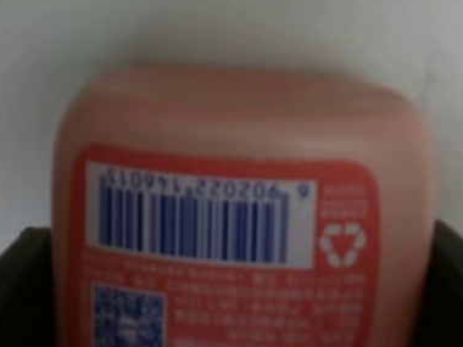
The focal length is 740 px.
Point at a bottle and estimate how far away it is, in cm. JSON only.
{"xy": [244, 210], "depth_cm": 9.2}
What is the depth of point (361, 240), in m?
0.095
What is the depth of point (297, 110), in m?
0.096
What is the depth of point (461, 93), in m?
0.119
